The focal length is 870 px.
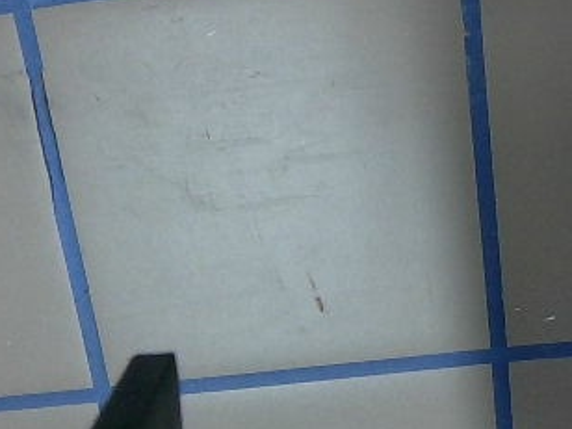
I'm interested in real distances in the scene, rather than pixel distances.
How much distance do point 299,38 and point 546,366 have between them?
0.243 m

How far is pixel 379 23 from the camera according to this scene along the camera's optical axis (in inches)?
17.95

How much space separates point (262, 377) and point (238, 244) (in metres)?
0.086

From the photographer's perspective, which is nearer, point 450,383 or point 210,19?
point 210,19

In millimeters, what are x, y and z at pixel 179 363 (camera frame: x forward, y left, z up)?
(536, 63, -88)

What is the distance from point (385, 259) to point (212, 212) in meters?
0.102

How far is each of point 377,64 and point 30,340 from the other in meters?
0.264

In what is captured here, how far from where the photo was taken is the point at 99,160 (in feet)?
1.635

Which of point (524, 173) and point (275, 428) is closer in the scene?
point (524, 173)

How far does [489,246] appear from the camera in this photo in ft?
1.612

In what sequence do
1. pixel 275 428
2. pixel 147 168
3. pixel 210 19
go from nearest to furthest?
pixel 210 19 < pixel 147 168 < pixel 275 428

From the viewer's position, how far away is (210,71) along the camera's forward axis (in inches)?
18.68

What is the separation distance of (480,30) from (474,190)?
9.0cm

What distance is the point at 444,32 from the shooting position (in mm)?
454

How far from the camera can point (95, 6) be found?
46.9cm

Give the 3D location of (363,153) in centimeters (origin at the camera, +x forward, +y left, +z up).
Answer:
(48.1, -4.3, 3.4)

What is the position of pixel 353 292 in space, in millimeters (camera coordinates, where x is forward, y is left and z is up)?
(509, -40, -45)

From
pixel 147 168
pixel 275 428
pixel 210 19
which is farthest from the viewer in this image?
pixel 275 428

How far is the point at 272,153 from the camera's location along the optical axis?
0.486 m

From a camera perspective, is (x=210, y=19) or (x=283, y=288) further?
(x=283, y=288)

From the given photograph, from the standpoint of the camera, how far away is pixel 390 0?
451 mm

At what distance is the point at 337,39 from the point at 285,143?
6.5cm

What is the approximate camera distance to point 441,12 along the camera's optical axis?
1.477 feet
